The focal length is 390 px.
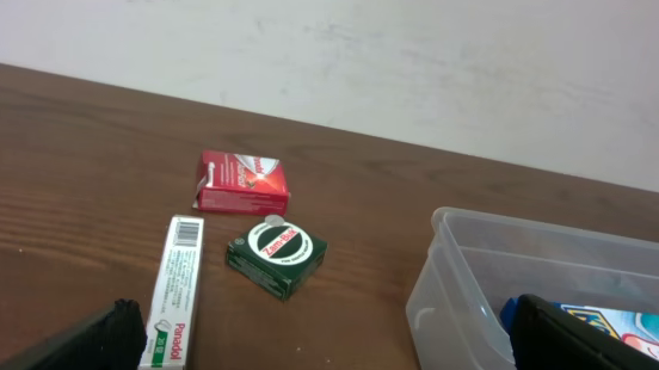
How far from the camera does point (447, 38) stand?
1.849 ft

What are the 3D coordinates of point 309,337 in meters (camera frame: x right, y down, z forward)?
(-0.015, 0.114, 0.292)

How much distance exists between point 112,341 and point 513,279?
0.331 metres

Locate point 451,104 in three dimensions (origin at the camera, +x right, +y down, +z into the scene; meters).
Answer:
(0.194, -0.128, 0.619)

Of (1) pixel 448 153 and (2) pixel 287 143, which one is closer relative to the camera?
(2) pixel 287 143

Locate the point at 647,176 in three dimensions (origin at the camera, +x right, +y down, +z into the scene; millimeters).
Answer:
(591, -17, 730)

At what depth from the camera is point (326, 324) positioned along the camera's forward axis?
307mm

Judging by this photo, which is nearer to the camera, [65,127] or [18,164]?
[18,164]

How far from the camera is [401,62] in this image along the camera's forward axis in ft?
1.894

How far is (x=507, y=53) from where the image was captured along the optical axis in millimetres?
583

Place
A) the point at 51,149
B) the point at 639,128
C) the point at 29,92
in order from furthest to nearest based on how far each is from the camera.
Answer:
1. the point at 639,128
2. the point at 29,92
3. the point at 51,149

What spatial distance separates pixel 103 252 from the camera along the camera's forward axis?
0.306m

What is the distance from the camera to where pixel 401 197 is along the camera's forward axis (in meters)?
0.500

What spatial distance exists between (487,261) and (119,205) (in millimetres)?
330

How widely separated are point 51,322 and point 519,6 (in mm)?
642

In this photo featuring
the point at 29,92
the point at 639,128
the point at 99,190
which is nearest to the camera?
the point at 99,190

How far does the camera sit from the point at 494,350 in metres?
0.209

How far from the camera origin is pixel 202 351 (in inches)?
10.21

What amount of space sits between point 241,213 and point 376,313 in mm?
162

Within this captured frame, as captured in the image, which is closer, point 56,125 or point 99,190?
point 99,190

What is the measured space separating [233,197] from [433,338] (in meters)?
0.217

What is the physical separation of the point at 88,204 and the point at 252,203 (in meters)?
0.148

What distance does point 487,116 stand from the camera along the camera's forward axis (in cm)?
63.6
